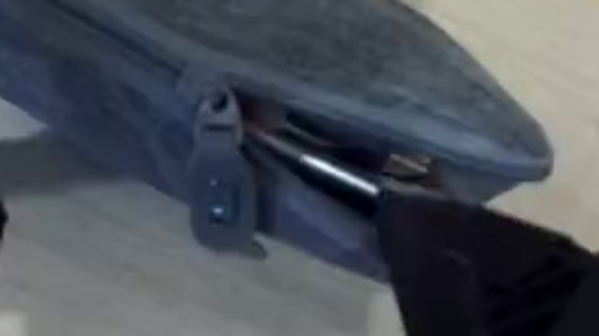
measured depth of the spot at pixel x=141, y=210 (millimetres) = 294
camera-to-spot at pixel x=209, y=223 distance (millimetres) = 216
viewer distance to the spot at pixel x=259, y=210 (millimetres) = 224
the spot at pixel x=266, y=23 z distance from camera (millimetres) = 214
